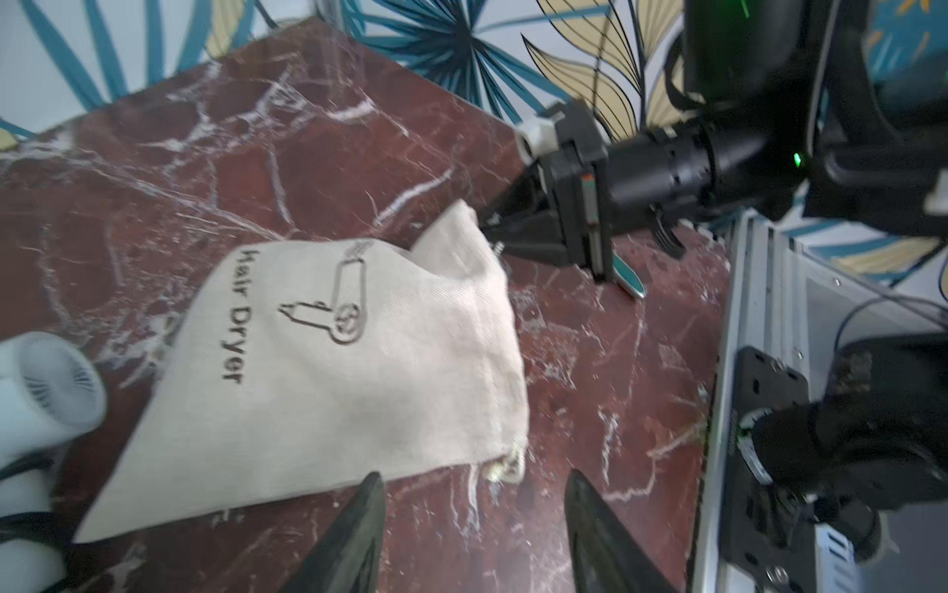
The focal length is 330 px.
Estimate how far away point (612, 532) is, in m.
0.070
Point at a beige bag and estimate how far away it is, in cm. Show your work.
Pixel: (347, 365)
Edges: (269, 243), (304, 493)
Apparent span = √((304 − 269)² + (493 − 243)²) = 252 px
Real span ≈ 16.2 cm
Depth = focal length × real span / apparent span = 330 × 16.2 / 252 = 21.2 cm
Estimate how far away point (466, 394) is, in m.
0.193
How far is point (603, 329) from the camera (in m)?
0.347
